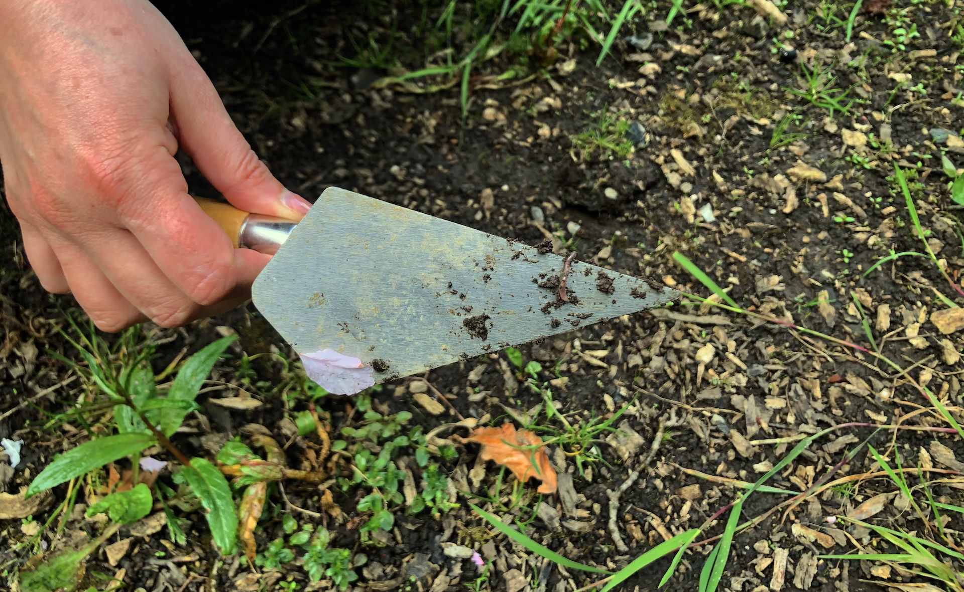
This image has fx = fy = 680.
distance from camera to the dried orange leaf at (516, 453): 29.2cm.
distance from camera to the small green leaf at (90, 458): 25.8cm.
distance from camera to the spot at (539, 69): 37.6cm.
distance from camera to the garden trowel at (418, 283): 24.9cm.
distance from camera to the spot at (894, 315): 31.5cm.
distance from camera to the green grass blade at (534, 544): 26.8cm.
